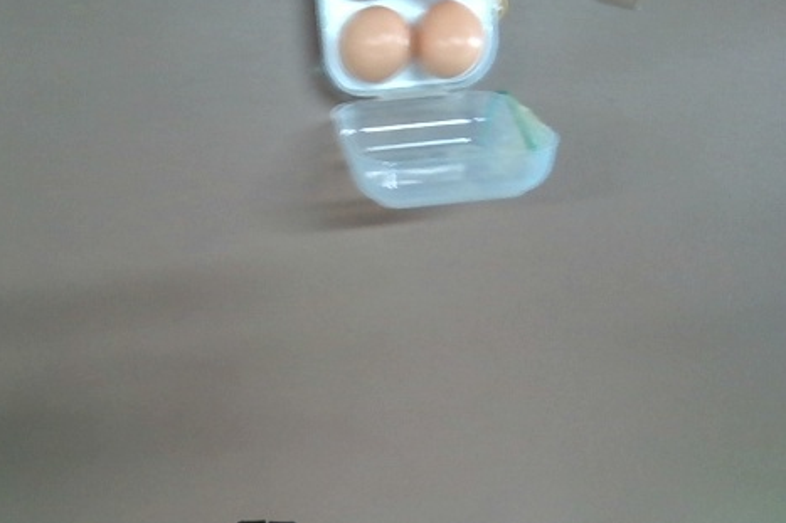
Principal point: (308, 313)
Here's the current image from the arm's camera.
1. Where would the lid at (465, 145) be in the camera's coordinate system (x right, y down, z forward)? Give x, y, z in centimeters.
(9.6, -10.3, 40.0)
2. From the gripper camera's point of view, where exactly is the orange-brown egg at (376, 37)? Please answer with x, y, z in centimeters using the axes x right, y down, z forward.
(3.7, -15.1, 35.7)
